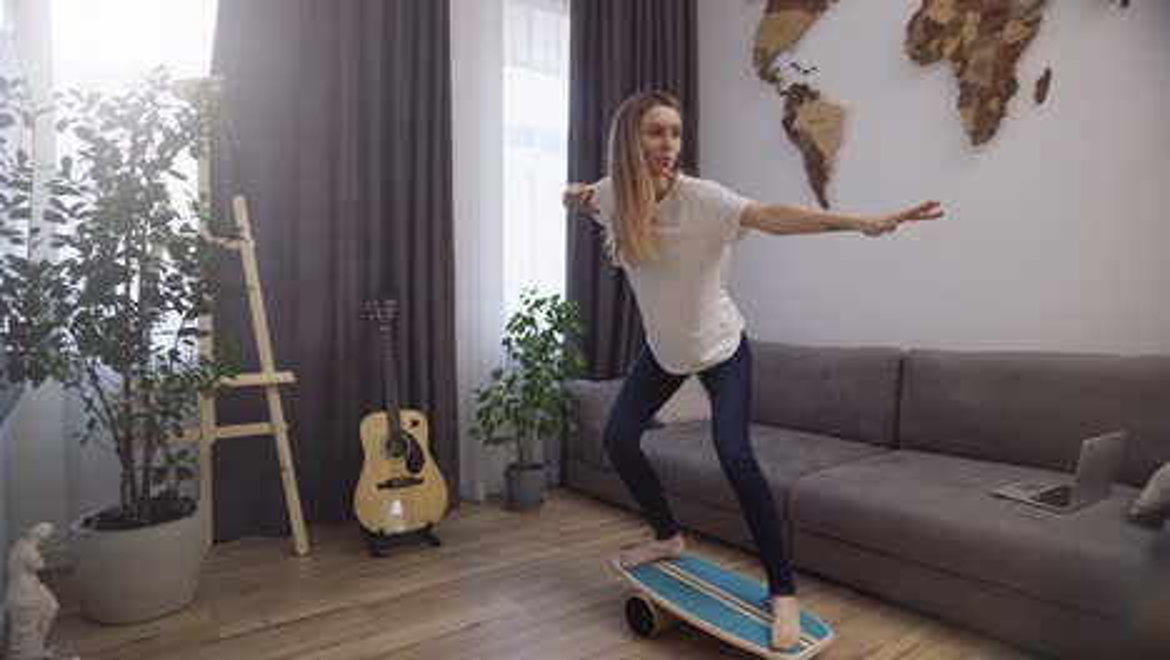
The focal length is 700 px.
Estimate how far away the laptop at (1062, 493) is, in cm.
191.7
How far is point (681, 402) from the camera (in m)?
3.135
